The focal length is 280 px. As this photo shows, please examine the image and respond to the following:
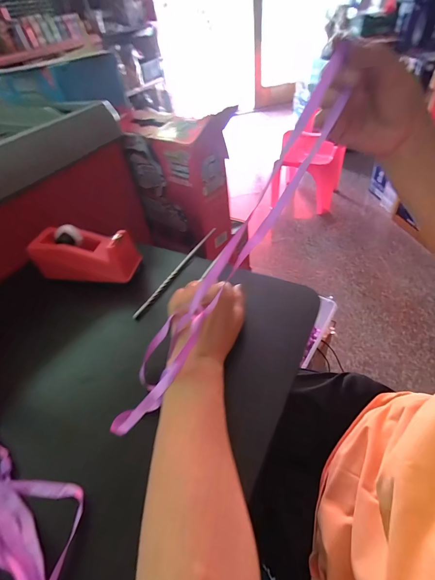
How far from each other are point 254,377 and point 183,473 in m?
0.213

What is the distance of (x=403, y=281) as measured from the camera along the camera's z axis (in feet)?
4.773

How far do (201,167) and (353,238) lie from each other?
149.0 cm

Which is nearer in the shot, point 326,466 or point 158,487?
point 158,487

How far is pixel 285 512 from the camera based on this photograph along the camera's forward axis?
0.413 meters

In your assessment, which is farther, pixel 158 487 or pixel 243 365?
pixel 243 365

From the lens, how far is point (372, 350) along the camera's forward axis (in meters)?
1.168

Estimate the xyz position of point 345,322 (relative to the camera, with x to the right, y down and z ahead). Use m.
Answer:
(0.576, 0.145, 1.273)

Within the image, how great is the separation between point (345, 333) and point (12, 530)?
4.028 feet

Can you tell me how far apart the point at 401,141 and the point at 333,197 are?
209.7 centimetres

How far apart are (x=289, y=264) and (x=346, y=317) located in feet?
1.419

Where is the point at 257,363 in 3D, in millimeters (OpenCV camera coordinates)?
(58, 106, 407)

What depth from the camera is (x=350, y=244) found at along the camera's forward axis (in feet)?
5.618

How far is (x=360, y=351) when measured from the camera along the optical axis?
1170mm

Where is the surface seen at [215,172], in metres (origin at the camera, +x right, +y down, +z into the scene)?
(-0.005, -0.251, 0.606)

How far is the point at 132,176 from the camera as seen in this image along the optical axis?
2.275ft

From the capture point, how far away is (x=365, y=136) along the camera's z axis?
0.291 m

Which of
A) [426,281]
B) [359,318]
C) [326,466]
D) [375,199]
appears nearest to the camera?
[326,466]

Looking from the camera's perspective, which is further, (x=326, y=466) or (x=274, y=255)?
(x=274, y=255)

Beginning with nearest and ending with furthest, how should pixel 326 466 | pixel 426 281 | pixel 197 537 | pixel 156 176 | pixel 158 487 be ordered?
pixel 197 537 < pixel 158 487 < pixel 326 466 < pixel 156 176 < pixel 426 281

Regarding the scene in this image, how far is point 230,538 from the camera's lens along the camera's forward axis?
7.15 inches

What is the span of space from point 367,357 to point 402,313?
0.328 metres

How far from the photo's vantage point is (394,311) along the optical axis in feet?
4.313
